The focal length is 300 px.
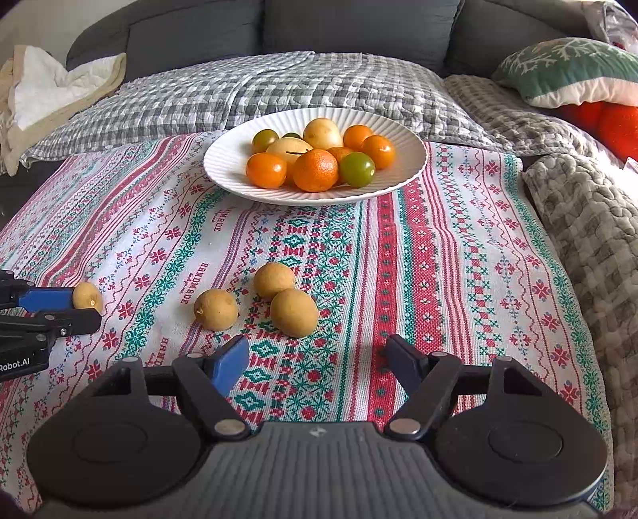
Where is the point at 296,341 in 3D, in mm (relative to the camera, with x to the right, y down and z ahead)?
(-12, 40, 168)

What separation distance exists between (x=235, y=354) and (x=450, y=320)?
0.416ft

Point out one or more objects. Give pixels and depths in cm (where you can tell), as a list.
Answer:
- beige towel (48, 92)
- white ribbed plate (227, 168): 25.1 cm

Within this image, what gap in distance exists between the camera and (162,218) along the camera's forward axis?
25.3 cm

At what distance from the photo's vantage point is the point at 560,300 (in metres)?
0.167

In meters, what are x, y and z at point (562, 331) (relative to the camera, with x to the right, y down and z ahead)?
(0.171, 0.041, 0.150)

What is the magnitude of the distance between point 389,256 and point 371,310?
0.046 m

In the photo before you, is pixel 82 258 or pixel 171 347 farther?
pixel 82 258

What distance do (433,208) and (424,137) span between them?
12.3cm

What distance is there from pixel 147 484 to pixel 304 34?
3.050ft

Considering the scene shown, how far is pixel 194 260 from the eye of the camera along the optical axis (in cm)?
21.9

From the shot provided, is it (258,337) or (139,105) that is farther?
(139,105)

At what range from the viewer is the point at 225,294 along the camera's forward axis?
0.554 feet

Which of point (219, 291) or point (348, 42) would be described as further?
point (348, 42)

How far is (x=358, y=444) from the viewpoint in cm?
5.1

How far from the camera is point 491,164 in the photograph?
0.269 meters

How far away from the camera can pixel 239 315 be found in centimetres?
18.3

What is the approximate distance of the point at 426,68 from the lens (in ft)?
2.035
